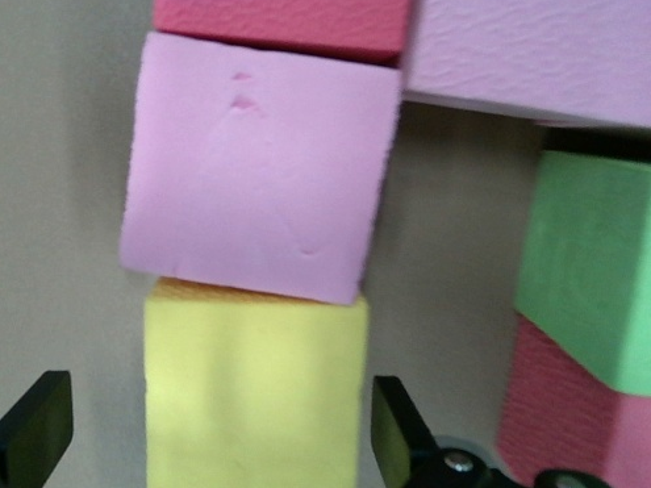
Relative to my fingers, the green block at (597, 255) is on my right.
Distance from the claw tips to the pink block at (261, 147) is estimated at 3.4 inches.
